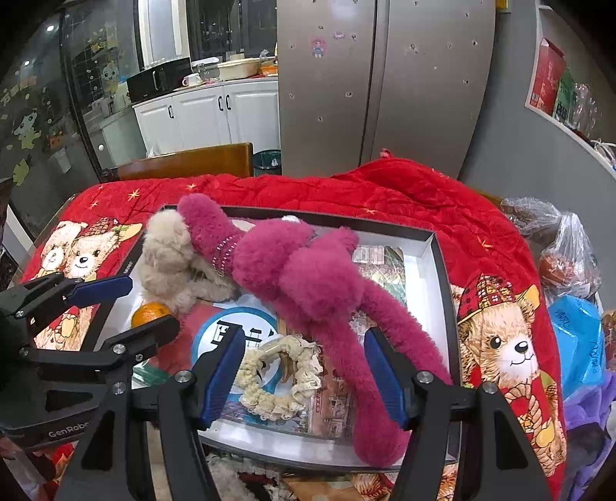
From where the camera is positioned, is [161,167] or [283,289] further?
[161,167]

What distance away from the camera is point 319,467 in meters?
0.101

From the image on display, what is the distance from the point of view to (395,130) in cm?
86.0

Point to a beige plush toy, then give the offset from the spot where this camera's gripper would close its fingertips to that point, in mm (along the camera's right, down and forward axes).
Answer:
[173, 258], offset (-107, -43, 43)

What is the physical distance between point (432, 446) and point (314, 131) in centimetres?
113.9

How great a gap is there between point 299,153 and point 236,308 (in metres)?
1.056

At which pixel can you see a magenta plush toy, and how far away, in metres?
(304, 278), 0.120 metres

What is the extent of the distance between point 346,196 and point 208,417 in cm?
30.1

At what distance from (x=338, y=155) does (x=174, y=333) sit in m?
1.102

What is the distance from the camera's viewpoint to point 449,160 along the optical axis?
2.914ft

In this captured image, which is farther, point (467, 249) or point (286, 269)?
point (467, 249)

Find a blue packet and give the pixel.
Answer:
(578, 343)

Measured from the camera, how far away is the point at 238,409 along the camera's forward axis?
0.485 ft

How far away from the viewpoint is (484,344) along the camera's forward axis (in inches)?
6.65

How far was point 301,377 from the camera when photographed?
150mm

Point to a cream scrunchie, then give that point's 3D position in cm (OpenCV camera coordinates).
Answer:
(279,376), at (-1.8, 8.4, 16.7)

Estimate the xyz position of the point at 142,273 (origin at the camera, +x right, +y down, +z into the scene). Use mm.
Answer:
(-142, 6, 173)

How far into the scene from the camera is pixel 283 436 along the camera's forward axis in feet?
0.455

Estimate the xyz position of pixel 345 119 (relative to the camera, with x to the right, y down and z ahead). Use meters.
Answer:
(0.185, -0.647, 0.885)

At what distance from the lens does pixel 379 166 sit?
0.317 meters

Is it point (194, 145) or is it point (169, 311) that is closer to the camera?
point (169, 311)
